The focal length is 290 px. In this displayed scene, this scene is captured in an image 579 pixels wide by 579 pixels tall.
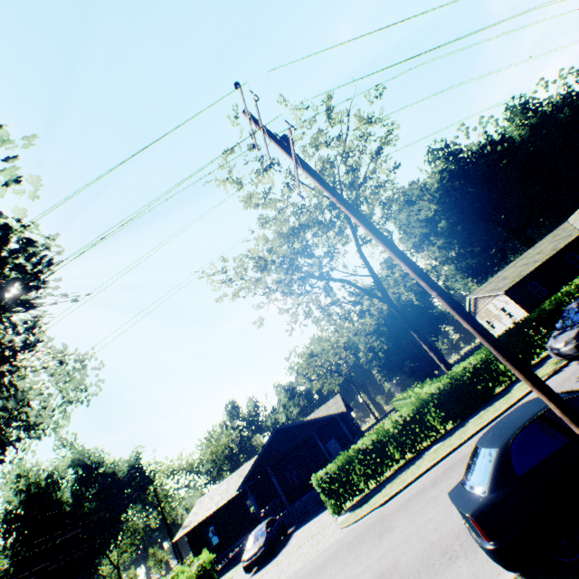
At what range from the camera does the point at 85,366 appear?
17906mm

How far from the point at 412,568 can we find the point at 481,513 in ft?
12.3

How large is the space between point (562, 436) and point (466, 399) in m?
13.1

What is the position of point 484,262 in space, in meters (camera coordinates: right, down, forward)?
(46.80, -6.41, 69.50)

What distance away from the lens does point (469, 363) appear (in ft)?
55.5

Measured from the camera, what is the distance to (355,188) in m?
23.1

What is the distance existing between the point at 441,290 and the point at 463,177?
63.8m

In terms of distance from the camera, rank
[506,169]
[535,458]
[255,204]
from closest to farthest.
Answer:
[535,458], [255,204], [506,169]

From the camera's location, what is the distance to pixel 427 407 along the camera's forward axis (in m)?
16.6

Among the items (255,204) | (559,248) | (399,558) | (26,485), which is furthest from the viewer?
(26,485)

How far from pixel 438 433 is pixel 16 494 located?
90791 millimetres

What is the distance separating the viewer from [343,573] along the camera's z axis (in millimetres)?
9117

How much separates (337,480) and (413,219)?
53.2 m

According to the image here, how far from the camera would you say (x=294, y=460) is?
96.8 ft

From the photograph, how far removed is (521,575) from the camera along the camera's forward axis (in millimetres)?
4512

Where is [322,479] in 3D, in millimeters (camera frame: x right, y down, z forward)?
(1836, 10536, 16094)

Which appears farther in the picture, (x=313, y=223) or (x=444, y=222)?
(x=444, y=222)

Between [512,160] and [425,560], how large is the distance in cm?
6371

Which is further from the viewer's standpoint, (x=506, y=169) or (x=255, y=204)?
(x=506, y=169)

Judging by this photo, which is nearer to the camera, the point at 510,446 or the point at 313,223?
the point at 510,446

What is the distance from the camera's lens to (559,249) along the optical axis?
95.3 ft

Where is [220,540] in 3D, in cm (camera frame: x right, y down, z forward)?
(-685, 2484, 2864)

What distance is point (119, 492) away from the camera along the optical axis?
72375 mm
